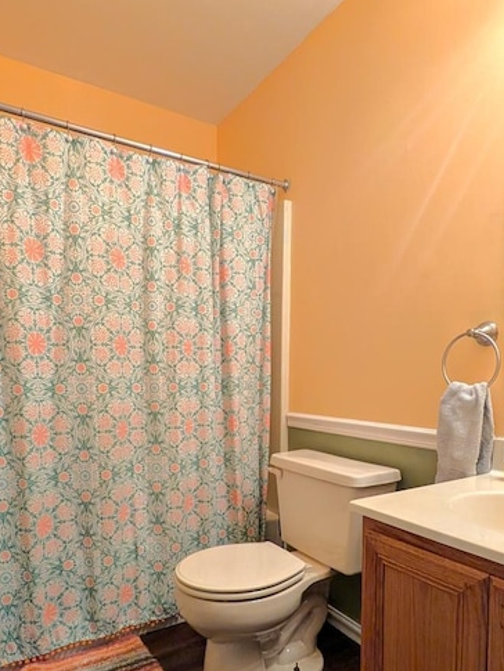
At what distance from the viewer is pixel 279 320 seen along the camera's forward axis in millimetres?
2200

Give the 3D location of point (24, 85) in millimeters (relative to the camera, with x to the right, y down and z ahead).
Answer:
(-1015, -1078, 2302)

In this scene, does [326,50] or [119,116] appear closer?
[326,50]

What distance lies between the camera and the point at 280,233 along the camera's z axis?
2.21 metres

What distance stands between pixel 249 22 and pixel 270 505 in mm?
2020

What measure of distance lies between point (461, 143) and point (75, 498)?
178 centimetres

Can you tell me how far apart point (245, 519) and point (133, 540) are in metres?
0.52

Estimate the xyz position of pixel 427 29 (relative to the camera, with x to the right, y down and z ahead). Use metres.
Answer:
(0.55, -0.92, 1.58)

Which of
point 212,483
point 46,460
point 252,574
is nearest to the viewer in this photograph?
point 252,574

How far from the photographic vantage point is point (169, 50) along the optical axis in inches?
86.8

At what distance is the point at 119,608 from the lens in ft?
5.51

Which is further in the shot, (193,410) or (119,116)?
(119,116)

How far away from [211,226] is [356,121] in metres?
0.70

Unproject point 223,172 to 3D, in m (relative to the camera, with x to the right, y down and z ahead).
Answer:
(-0.12, -0.68, 2.15)

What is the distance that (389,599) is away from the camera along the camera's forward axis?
88 centimetres

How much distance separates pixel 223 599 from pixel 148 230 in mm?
1402

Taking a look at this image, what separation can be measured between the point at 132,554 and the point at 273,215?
1622mm

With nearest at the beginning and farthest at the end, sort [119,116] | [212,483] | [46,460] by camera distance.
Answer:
[46,460]
[212,483]
[119,116]

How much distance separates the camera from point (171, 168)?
1.99 m

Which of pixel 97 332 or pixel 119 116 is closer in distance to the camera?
pixel 97 332

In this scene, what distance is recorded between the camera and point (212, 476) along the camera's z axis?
1939 mm

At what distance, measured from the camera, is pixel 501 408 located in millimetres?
1231

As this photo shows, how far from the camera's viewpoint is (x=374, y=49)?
1775mm
